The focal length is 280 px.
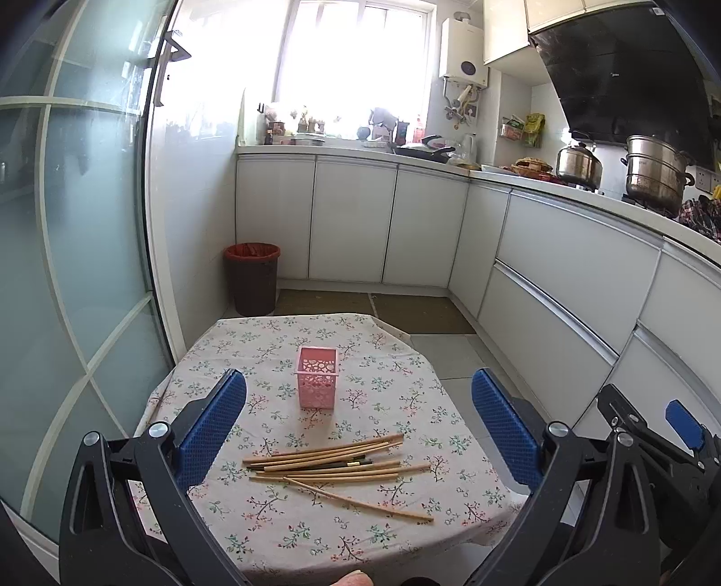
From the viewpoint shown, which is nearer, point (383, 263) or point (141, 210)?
point (141, 210)

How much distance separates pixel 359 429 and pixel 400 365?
0.220 m

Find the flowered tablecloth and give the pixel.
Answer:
(280, 541)

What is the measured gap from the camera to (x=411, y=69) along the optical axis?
152.6cm

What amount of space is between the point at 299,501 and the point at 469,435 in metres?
0.335

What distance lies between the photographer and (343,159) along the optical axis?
121.4 cm

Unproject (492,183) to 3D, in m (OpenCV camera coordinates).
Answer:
(0.604, -0.514, 1.105)

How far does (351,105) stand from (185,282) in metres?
1.606

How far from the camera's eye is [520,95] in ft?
4.178

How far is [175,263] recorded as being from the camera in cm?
72.6

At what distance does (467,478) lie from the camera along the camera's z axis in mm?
372

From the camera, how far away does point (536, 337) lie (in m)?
0.828

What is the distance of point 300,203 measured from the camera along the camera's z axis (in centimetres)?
128.7

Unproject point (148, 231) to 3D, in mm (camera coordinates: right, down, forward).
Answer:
(-410, -121, 409)

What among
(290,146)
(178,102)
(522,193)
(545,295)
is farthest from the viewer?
(290,146)

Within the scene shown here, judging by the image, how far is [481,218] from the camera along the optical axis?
1214mm

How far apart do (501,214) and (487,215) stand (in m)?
0.108

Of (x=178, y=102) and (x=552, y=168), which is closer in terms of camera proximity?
(x=178, y=102)
